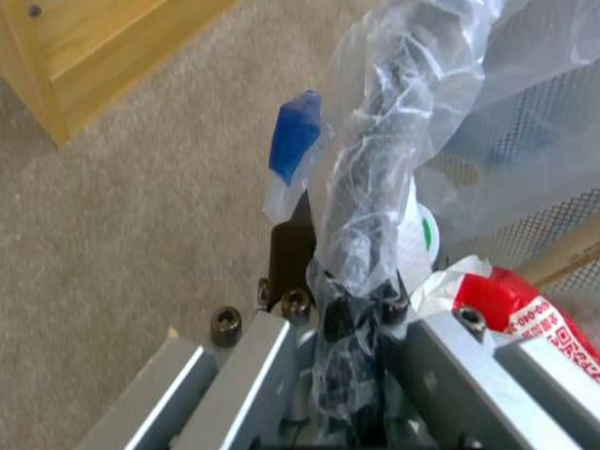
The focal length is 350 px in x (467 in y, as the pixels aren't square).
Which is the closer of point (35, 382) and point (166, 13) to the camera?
point (35, 382)

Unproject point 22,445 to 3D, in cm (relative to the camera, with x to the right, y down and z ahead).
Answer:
(-27.9, 16.6, 34.1)

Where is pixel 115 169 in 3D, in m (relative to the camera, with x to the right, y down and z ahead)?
(-0.244, -0.055, 0.451)

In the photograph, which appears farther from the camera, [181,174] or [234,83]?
[234,83]

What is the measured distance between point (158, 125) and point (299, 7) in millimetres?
355

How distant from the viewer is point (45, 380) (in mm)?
362

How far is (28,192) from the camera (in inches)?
16.03

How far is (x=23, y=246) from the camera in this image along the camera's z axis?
15.32 inches

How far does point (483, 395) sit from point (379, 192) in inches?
2.05

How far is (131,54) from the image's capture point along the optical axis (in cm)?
45.1

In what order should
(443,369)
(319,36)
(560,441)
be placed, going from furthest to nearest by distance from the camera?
1. (319,36)
2. (443,369)
3. (560,441)

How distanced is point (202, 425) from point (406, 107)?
0.09m

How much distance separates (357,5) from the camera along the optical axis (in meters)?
0.76

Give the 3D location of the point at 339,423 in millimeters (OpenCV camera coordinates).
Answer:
(11, 42, 99)

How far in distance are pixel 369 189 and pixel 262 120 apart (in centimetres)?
47.6

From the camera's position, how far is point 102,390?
378 mm

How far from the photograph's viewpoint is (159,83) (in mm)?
510

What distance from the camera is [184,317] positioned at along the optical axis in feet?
1.40

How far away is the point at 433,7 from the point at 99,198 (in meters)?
0.44

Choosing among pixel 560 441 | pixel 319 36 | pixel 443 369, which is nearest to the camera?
pixel 560 441

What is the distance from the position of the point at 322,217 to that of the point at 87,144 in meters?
0.45

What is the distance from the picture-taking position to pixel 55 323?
14.93 inches

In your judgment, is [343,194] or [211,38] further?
[211,38]
